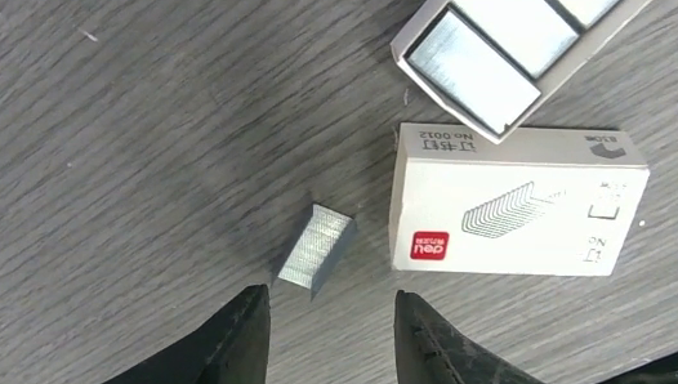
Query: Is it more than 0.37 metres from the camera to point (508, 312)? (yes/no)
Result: No.
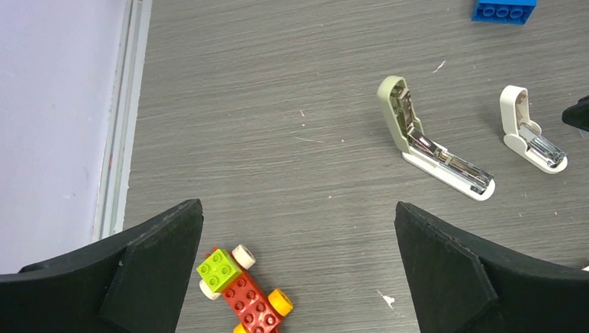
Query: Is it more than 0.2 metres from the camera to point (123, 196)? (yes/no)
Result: Yes.
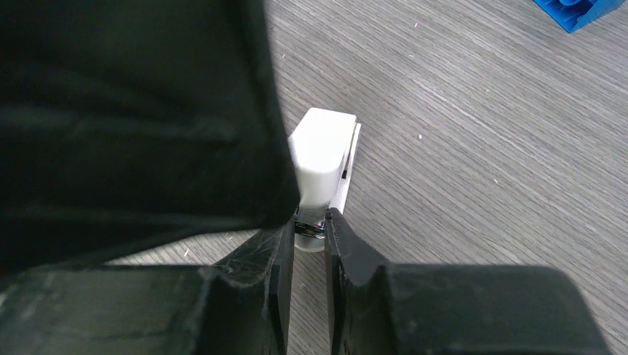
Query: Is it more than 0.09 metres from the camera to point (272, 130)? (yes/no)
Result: No.
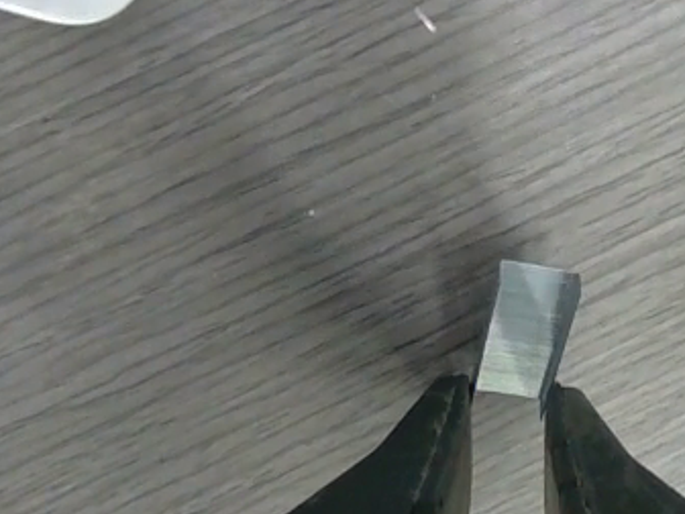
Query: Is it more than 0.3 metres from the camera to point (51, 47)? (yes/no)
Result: No.
